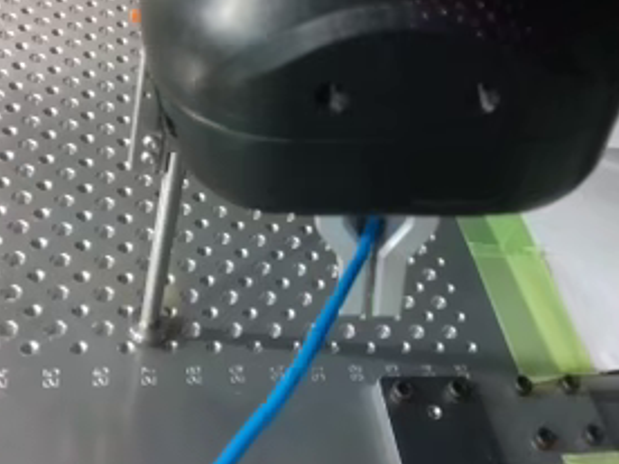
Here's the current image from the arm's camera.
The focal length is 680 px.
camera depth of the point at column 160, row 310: 30.6 centimetres
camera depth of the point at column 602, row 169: 53.0 centimetres
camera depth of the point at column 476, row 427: 32.6 centimetres
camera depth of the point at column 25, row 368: 28.9 centimetres
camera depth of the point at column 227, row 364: 31.7 centimetres
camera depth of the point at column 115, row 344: 30.9 centimetres
